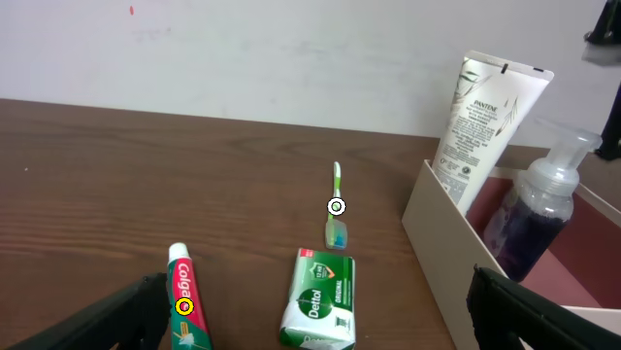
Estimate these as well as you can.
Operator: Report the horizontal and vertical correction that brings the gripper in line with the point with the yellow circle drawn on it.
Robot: Go 100 millimeters to the left and 127 millimeters down.
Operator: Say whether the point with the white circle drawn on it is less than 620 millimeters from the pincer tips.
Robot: Yes
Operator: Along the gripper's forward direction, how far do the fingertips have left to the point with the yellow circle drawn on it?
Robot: Estimated 103 millimeters.
